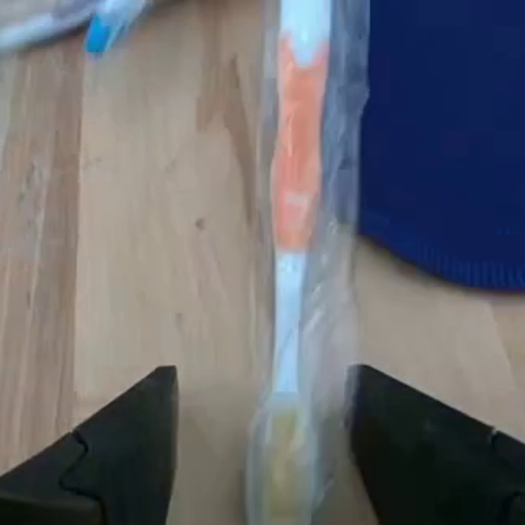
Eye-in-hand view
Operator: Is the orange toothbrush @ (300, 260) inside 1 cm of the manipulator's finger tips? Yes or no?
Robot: no
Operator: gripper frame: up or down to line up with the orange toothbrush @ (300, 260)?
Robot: up
